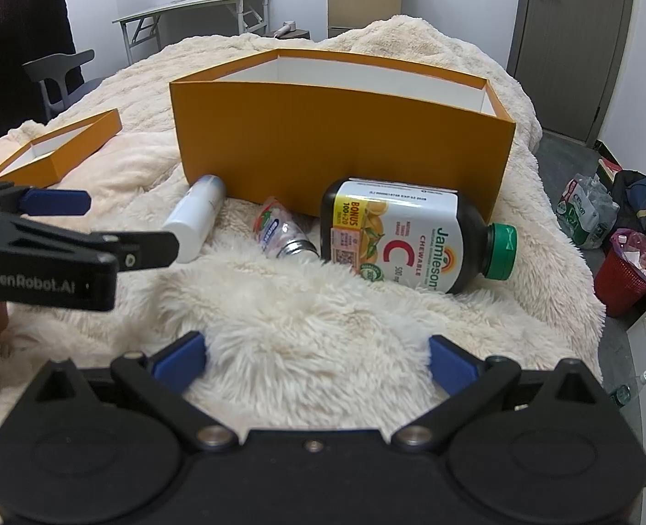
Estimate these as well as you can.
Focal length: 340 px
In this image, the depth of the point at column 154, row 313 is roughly 16 centimetres.
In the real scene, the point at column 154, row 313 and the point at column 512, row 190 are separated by 38 centimetres, point to point.
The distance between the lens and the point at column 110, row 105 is 83 centimetres.
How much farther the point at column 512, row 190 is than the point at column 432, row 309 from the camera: 15 centimetres.
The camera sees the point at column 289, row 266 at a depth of 22 centimetres.
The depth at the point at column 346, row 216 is 21 centimetres.
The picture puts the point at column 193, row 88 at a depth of 23 centimetres.
